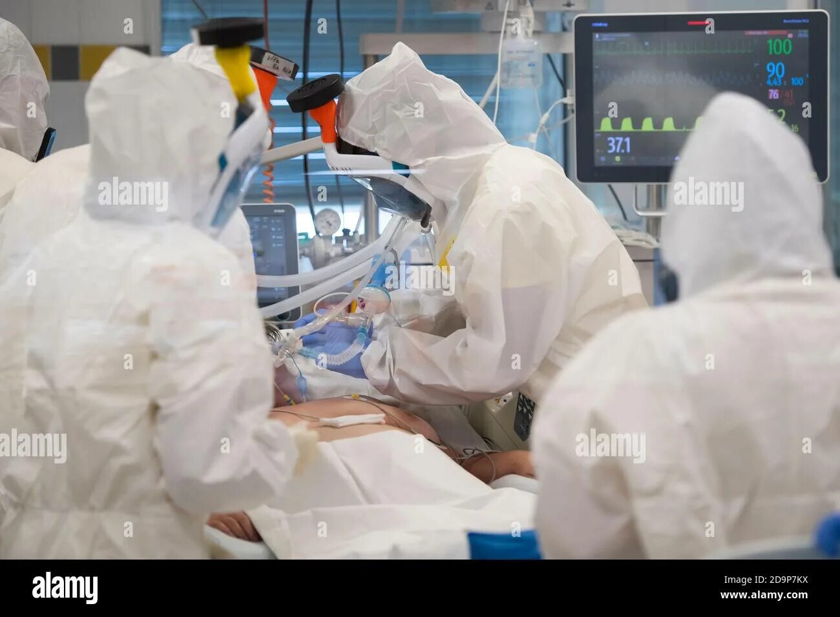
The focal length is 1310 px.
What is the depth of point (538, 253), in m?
2.391
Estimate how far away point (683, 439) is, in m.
1.713
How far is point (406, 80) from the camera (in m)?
2.495
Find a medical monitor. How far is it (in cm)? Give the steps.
Position in the image: (685, 77)
Edges: (574, 104), (826, 59)
Span in pixels = √((826 - 574)² + (104 - 59)²) = 256 px
Real span ≈ 52.6 cm
Distance = focal length × real span / span in pixels = 1310 × 52.6 / 256 = 269.2 cm
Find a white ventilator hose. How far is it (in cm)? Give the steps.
Position in the image: (331, 267)
Edges: (257, 285), (393, 233)
Span in pixels = √((393 - 257)² + (285 - 233)²) = 146 px
Real span ≈ 29.7 cm
Distance = focal length × real span / span in pixels = 1310 × 29.7 / 146 = 266.5 cm
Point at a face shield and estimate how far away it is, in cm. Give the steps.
Position in the image: (235, 168)
Edges: (210, 233), (259, 95)
Span in pixels = √((259 - 210)² + (233 - 95)²) = 146 px
Real span ≈ 21.1 cm
Distance = focal length × real span / span in pixels = 1310 × 21.1 / 146 = 189.3 cm
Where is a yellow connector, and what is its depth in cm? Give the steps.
Position in the image: (237, 70)
Edges: (229, 47), (247, 97)
Span in pixels = √((247 - 229)² + (97 - 47)²) = 53 px
Real span ≈ 7.8 cm
Distance = focal length × real span / span in pixels = 1310 × 7.8 / 53 = 192.8 cm
